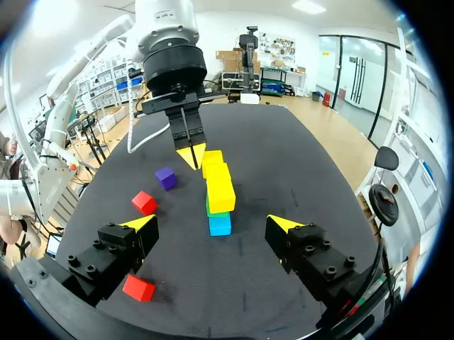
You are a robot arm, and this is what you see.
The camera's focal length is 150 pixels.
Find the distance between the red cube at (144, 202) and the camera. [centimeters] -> 22.9 centimeters
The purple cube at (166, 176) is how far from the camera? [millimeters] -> 274 millimeters
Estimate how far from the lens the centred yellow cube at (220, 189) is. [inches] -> 6.8 inches
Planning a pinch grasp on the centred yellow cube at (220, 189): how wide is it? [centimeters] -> 3.0 centimeters
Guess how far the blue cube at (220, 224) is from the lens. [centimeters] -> 20.1 centimeters
